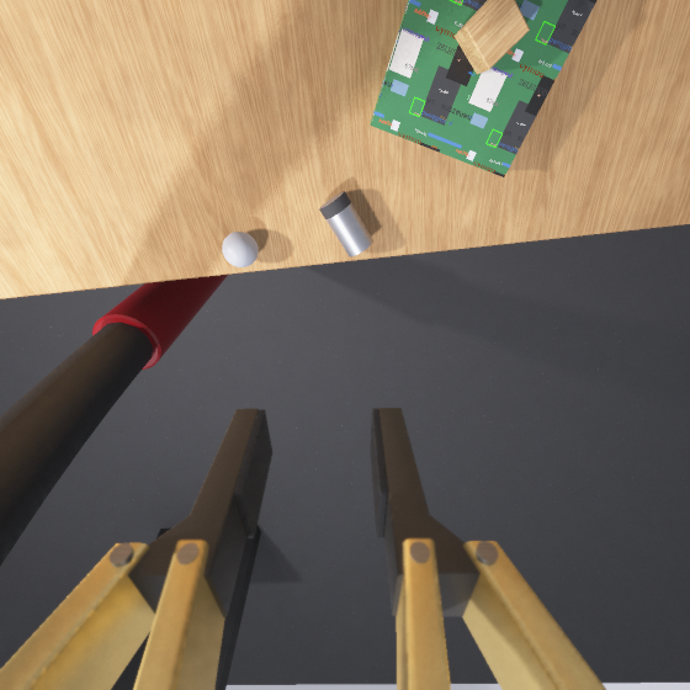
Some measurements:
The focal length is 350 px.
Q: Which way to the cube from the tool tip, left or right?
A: Right.
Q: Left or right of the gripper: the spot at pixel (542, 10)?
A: Right.
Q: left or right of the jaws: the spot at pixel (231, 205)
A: Left.
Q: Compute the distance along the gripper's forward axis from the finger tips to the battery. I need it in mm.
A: Approx. 292 millimetres.
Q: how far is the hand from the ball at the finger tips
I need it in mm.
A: Approx. 309 millimetres.
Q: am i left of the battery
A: Yes.
